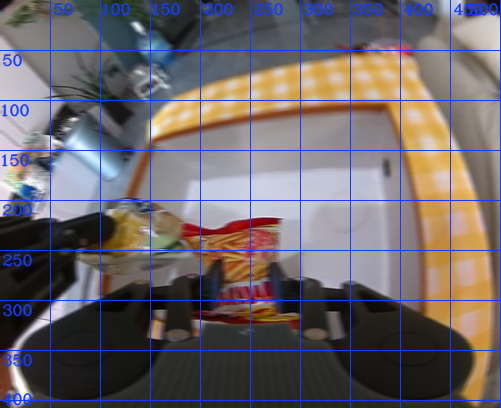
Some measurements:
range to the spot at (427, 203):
0.233 m
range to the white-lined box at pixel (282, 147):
0.271 m
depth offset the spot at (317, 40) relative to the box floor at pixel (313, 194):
0.931 m
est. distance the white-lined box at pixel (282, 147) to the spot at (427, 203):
0.201 m
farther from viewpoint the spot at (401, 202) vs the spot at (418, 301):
the spot at (401, 202)
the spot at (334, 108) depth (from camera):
0.206 m
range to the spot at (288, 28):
1.441 m
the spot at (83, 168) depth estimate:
1.204 m
